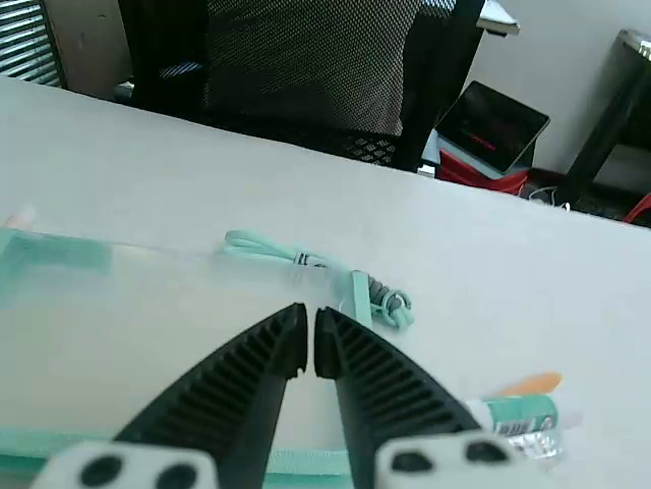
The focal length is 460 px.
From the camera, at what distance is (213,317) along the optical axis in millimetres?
257

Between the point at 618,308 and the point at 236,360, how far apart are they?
0.359 metres

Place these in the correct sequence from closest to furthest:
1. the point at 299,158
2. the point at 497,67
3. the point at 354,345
the point at 354,345, the point at 299,158, the point at 497,67

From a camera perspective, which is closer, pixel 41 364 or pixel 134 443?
pixel 134 443

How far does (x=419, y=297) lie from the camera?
31.4cm

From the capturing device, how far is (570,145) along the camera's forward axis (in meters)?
2.219

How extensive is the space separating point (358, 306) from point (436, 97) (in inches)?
16.47

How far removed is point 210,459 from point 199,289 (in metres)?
0.205

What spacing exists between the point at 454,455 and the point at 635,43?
2.309m

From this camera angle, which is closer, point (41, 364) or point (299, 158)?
point (41, 364)

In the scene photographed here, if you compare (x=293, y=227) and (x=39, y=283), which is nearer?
(x=39, y=283)

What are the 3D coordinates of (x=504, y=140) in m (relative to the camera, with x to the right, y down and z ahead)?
(0.500, -0.310, 1.363)

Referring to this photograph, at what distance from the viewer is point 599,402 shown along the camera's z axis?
0.934 ft

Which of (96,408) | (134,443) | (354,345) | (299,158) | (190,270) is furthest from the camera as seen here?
(299,158)

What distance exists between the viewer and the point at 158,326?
0.243 meters

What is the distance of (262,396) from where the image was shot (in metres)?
0.099

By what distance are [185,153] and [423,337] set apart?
237mm

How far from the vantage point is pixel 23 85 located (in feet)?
1.275

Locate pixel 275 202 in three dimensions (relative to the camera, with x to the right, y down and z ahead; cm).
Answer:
(-4.7, -3.3, 35.4)

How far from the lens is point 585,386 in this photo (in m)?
0.292

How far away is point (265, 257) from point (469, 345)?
0.144m

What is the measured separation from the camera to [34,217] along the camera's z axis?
0.279 meters

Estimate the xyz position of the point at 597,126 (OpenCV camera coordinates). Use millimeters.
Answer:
(1195, -537, 2098)
